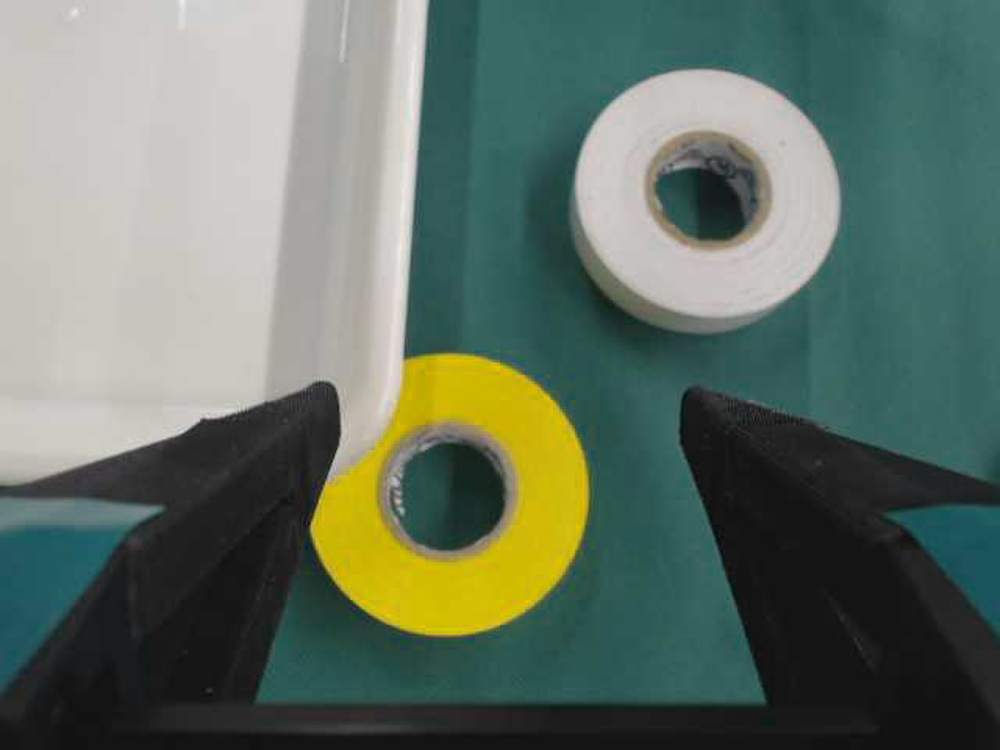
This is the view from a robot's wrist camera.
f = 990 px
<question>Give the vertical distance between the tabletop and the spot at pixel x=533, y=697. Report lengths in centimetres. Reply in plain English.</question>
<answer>It's 0.0 centimeters up.</answer>
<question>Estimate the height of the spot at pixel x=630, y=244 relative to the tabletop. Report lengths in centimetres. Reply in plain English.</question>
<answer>Its height is 1.9 centimeters.</answer>
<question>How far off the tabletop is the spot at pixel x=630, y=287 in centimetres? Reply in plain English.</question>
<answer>It's 1.8 centimeters up.</answer>
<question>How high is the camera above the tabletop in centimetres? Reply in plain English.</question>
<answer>It's 27.9 centimeters up.</answer>
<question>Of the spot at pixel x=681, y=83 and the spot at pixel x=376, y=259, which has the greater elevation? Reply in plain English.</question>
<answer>The spot at pixel x=376, y=259 is higher.</answer>
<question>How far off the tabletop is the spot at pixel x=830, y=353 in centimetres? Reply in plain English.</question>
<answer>Its height is 0.0 centimeters.</answer>
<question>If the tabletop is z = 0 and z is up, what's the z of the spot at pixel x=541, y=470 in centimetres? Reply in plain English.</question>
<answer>It's 1.8 centimeters up.</answer>
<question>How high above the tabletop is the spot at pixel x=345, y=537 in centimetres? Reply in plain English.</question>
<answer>It's 2.0 centimeters up.</answer>
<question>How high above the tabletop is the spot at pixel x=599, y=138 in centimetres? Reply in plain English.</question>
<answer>It's 1.8 centimeters up.</answer>
